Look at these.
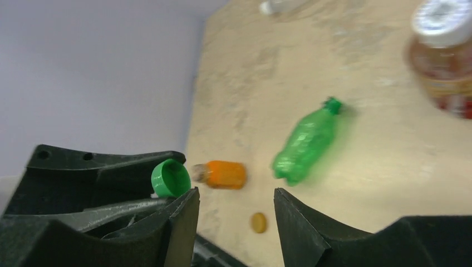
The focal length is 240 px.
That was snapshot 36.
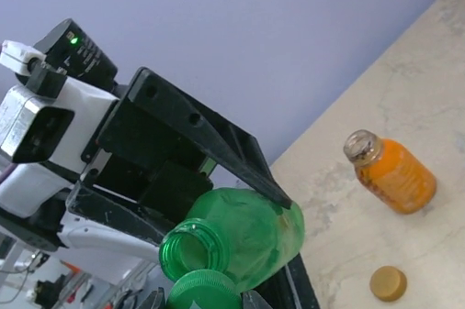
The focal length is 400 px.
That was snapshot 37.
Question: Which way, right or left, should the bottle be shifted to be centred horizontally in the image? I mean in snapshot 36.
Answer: Left

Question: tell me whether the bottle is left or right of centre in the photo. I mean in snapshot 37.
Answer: Right

